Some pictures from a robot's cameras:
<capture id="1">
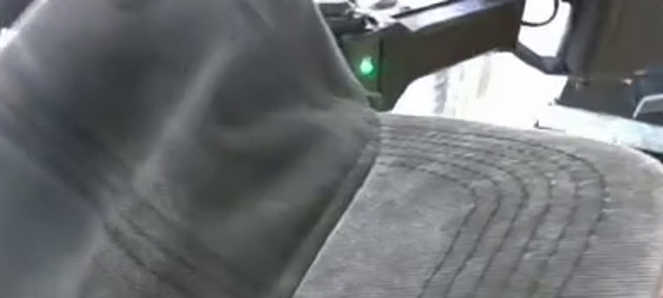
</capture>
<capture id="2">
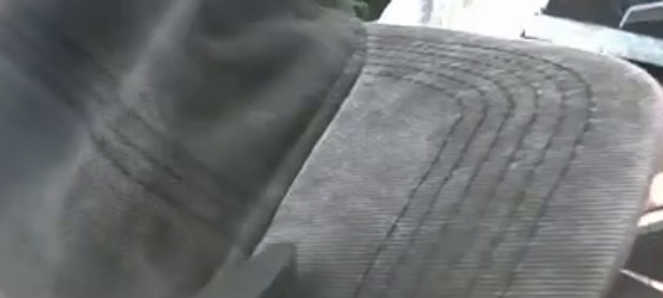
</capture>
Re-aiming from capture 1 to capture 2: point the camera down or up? Down.
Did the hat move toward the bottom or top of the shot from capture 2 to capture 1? Bottom.
